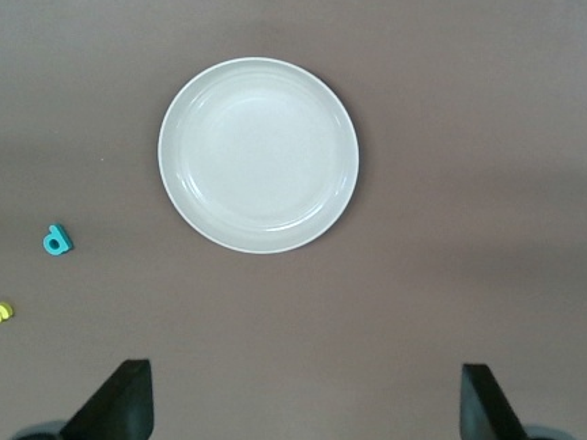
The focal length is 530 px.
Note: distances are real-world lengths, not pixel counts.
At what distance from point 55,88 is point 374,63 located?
327 millimetres

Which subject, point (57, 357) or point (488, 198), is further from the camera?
point (57, 357)

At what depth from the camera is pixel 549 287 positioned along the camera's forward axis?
0.559 meters

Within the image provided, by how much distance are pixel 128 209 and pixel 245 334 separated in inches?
7.50

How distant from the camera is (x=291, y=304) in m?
0.600

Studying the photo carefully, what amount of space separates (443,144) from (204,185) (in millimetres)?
253

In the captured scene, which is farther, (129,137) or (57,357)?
(57,357)

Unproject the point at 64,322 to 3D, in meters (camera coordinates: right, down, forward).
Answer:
(-0.261, 0.116, 0.638)

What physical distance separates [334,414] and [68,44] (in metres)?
0.502

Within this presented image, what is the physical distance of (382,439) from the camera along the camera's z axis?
64.1cm

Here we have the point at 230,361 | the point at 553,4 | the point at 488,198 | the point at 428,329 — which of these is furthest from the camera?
the point at 230,361

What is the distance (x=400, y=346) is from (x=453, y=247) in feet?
0.434

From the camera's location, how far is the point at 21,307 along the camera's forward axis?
63.8 centimetres

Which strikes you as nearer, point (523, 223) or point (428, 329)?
point (523, 223)

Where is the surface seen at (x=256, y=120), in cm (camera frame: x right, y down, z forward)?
(-3.7, -10.2, 53.5)

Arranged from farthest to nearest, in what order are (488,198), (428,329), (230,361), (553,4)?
1. (230,361)
2. (428,329)
3. (488,198)
4. (553,4)

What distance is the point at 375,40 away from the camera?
0.503 meters

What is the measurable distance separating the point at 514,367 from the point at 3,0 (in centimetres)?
66.7

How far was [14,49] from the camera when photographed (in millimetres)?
546

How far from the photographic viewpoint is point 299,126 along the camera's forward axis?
53.2cm

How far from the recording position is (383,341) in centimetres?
60.1

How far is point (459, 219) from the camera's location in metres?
0.548

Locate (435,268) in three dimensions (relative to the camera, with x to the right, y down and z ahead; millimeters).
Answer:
(156, 53, 568)
